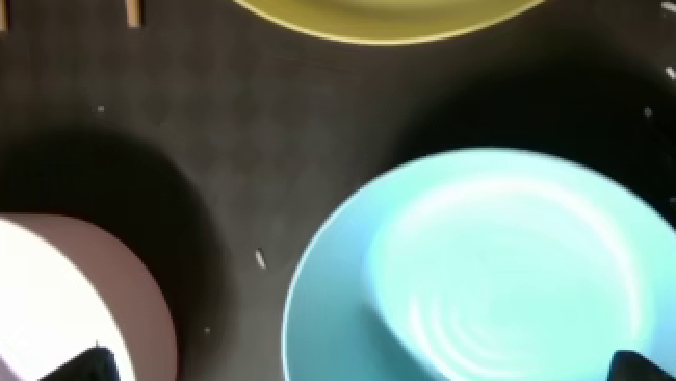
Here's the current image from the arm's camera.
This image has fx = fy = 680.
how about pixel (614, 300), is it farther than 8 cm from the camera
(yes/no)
yes

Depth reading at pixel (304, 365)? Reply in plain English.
Relative to the camera, pixel (304, 365) sits at a depth of 20.4 cm.

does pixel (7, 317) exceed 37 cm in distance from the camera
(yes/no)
no

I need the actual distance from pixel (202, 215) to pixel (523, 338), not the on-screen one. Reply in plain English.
Pixel (202, 215) and pixel (523, 338) sit about 12.1 cm from each other.

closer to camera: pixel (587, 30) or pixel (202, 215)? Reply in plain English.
Looking at pixel (587, 30) and pixel (202, 215), what sits nearer the lens is pixel (587, 30).

